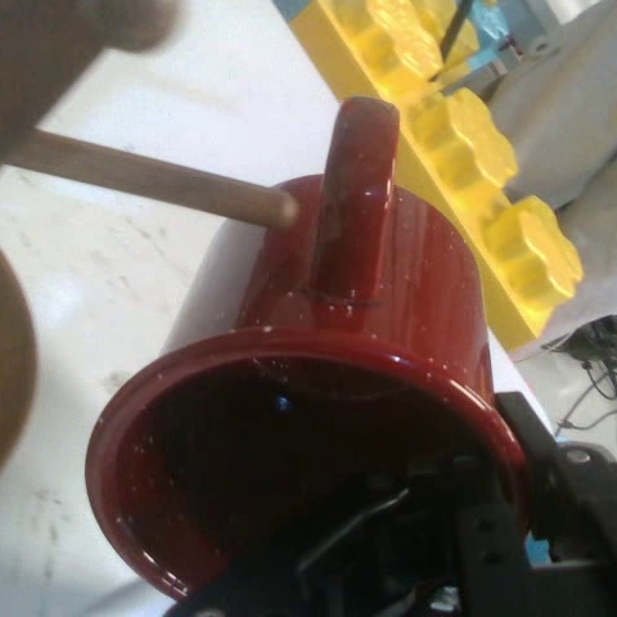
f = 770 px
1. If you measured the tree peg at pixel (152, 175) with a tape, what would you get along its longest side?
About 2.4 inches.
